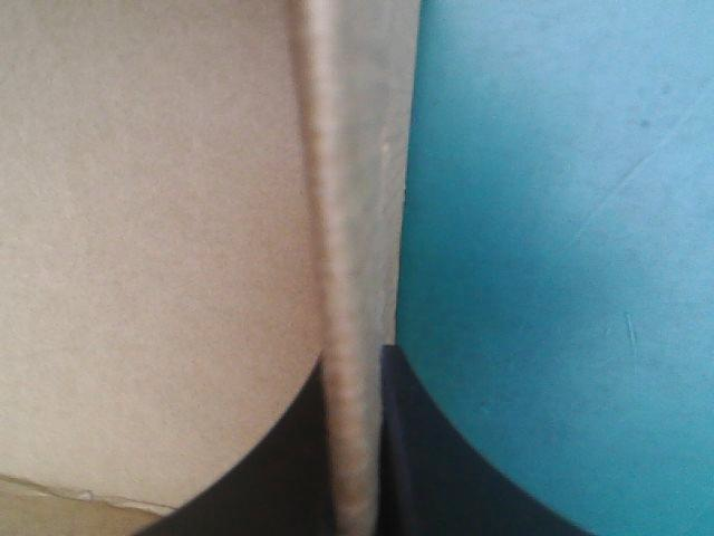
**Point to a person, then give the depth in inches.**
I can't spot any person.

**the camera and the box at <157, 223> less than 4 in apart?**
No

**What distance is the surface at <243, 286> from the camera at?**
The surface at <243, 286> sits about 7 in away.

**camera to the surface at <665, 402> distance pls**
Roughly 6 in from the viewpoint.

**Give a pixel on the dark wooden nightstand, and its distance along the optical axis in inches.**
I can't see the dark wooden nightstand here.

